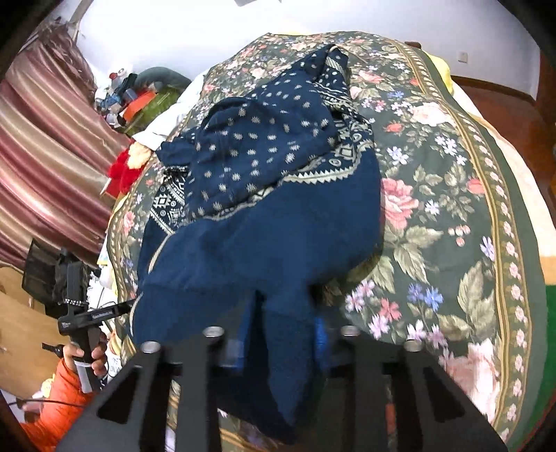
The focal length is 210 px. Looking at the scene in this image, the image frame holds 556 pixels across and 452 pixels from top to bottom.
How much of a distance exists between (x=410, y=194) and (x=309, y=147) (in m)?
0.12

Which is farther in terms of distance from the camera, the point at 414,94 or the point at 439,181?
the point at 414,94

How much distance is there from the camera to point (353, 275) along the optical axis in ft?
0.47

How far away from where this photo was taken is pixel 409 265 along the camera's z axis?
0.427ft

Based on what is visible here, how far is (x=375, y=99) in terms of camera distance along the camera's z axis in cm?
24.6

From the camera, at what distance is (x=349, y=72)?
0.30 metres

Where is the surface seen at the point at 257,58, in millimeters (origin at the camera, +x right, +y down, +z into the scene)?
(-75, -595, 537)

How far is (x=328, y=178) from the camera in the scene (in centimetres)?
18.9

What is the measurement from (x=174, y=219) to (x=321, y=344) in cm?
38.2

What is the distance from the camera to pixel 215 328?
0.259 feet

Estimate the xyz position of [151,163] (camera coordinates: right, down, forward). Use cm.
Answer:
(-35.2, -19.6, 48.6)

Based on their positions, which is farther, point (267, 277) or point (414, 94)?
point (414, 94)

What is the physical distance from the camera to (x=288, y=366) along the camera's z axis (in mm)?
93

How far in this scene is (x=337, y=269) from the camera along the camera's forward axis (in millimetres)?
126

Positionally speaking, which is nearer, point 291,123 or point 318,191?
point 318,191

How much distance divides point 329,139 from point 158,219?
0.35 meters

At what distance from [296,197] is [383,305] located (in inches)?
3.97

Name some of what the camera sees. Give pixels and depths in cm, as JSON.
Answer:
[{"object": "flowered bedspread", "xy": [452, 209], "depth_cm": 13.5}, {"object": "blue garment", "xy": [263, 223], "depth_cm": 15.0}]
